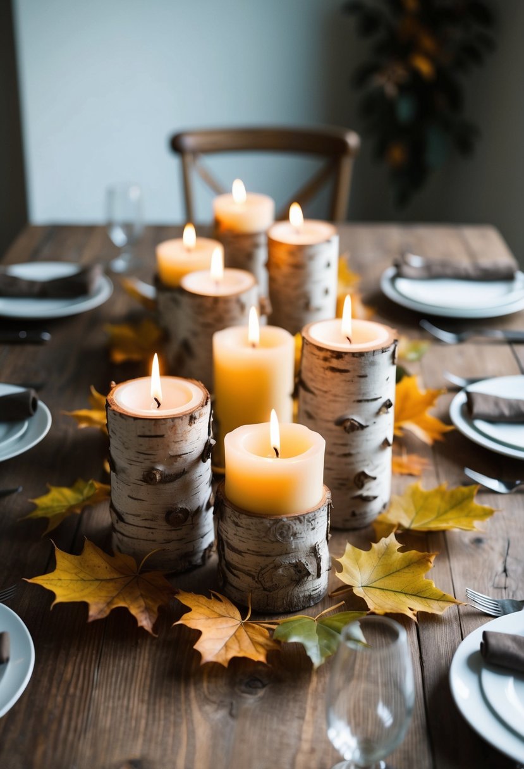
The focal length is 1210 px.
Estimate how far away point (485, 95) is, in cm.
331.8
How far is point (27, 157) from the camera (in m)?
3.36
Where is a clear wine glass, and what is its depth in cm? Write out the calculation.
Location: (124, 222)
Edges: (123, 271), (124, 183)
Span in pixels = sqrt((124 - 123)**2 + (271 - 183)**2) = 88 px
Real span ~ 14.6 cm
Depth = focal length * real span / span in pixels = 1210 * 14.6 / 88 = 200.8 cm
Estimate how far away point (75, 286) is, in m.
1.81
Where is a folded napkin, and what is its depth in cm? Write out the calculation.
Location: (453, 269)
Edges: (395, 266), (515, 272)
Span in pixels = sqrt((515 - 395)**2 + (272 - 266)**2) = 120 px
Real span ~ 18.7 cm
Depth = focal length * real span / span in pixels = 1210 * 18.7 / 120 = 188.6 cm
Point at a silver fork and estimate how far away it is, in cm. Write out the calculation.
Location: (492, 481)
Edges: (464, 473), (521, 485)
Span in pixels = sqrt((521 - 464)**2 + (485 - 473)**2) = 58 px
Real span ~ 6.7 cm
Depth = focal length * real span / span in pixels = 1210 * 6.7 / 58 = 139.8 cm
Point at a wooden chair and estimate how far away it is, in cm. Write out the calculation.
Location: (274, 142)
Edges: (172, 148), (352, 164)
Span in pixels = sqrt((352 - 172)**2 + (164 - 148)**2) = 181 px
Real span ~ 36.6 cm
Depth = focal length * real span / span in pixels = 1210 * 36.6 / 181 = 244.7 cm
